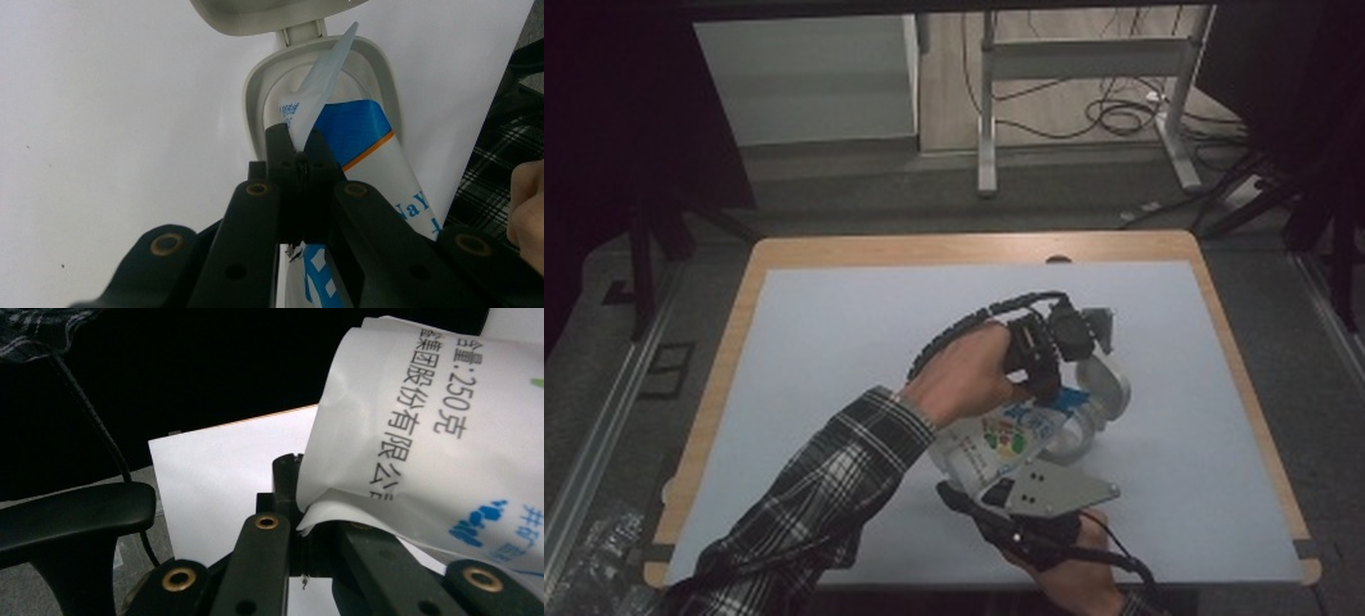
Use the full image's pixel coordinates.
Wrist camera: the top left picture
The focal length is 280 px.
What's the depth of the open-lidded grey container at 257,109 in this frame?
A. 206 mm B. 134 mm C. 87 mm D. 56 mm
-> B
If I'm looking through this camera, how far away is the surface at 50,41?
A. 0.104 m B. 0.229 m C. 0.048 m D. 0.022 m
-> B
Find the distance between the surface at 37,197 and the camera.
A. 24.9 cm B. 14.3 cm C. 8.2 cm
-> A
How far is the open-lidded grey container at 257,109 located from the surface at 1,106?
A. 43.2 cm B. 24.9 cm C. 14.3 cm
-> B
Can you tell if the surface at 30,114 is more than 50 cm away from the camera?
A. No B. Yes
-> A
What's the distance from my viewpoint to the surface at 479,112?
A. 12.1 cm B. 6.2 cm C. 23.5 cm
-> C
